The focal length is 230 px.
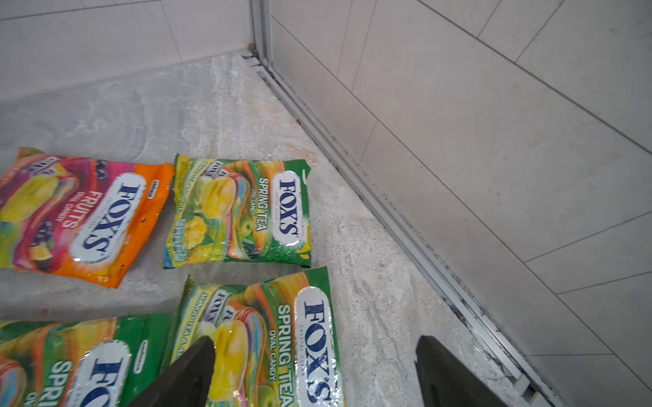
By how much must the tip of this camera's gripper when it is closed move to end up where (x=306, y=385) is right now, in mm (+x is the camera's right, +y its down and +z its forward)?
(-6, 84, 103)

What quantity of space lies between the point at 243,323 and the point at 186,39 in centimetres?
47.2

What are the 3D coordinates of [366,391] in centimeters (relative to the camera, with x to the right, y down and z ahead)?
(5.0, 15.2, 21.5)

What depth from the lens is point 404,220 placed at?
13.18 inches

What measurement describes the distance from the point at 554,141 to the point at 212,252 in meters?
0.31

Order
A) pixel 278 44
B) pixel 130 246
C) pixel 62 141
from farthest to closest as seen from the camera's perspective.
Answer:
pixel 278 44 > pixel 62 141 > pixel 130 246

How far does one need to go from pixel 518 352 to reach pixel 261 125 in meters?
0.45

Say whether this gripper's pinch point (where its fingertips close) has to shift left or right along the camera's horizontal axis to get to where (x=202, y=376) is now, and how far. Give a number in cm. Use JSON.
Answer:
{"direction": "left", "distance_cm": 3.8}

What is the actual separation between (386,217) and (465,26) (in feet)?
0.68

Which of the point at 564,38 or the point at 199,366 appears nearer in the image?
the point at 199,366

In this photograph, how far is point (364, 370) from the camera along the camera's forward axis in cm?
22.3

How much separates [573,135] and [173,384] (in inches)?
10.53

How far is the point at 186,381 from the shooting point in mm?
71

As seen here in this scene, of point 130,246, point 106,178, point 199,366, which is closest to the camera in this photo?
point 199,366

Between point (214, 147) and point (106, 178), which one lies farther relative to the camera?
point (214, 147)

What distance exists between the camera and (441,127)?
241 mm

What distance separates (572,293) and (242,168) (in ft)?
1.18

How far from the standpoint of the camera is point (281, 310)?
0.699 ft

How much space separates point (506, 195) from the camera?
21.9 centimetres

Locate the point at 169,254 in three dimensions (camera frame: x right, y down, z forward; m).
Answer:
(-0.148, 0.033, 0.234)

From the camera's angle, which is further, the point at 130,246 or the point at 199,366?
the point at 130,246

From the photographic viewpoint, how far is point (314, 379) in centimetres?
20.1

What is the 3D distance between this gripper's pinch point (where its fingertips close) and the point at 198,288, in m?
0.16

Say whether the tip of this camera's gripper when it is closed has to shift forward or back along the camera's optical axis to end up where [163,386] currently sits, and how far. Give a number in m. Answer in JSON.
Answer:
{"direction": "back", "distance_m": 0.028}

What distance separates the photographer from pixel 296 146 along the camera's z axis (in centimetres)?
34.7

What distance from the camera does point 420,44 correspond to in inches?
8.74

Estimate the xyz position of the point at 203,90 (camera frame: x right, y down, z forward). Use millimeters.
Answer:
(-182, -199, 375)
